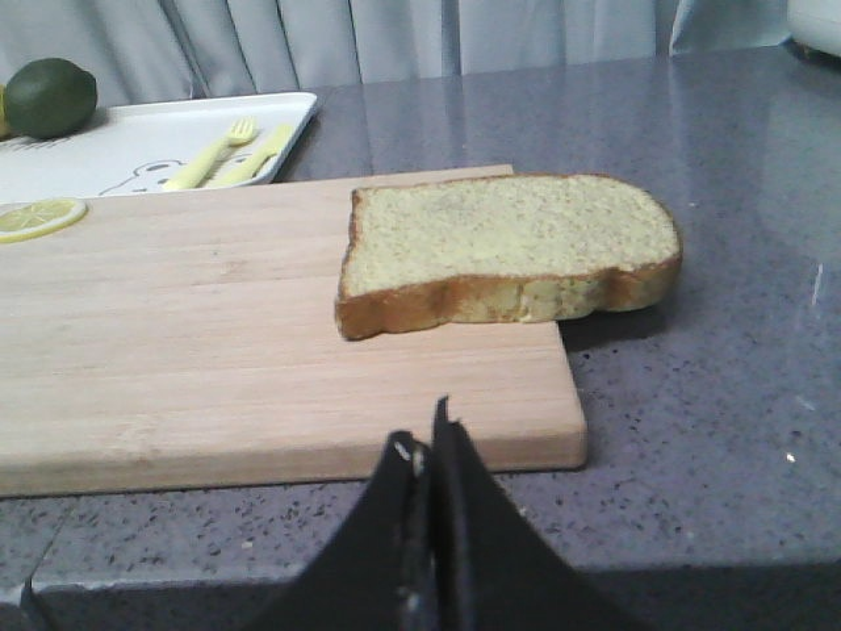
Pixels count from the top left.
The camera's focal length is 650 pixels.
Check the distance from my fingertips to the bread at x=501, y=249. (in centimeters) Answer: 16.6 cm, roughly.
